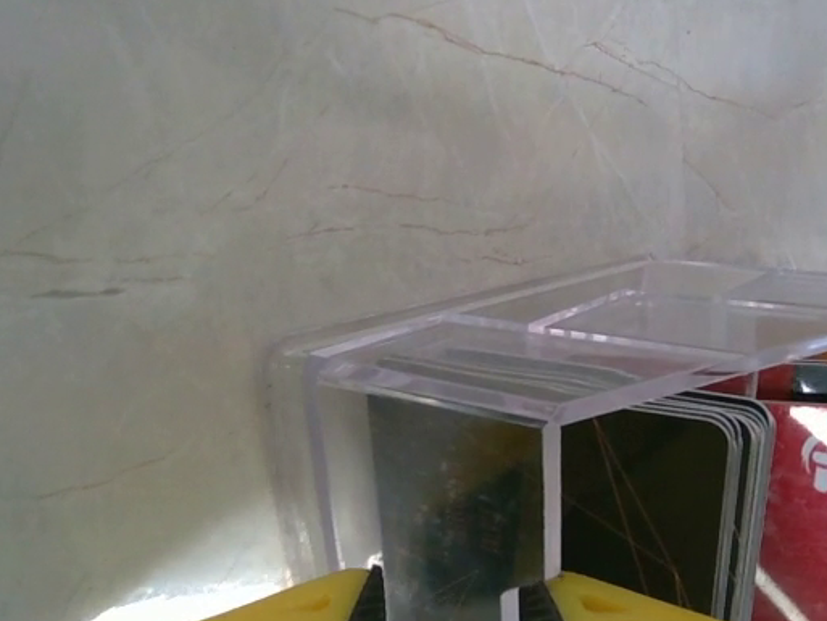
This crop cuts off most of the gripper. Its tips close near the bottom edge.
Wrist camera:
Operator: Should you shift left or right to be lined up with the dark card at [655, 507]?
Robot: Right.
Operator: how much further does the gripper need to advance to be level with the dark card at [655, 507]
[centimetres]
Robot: Approximately 0.8 cm.
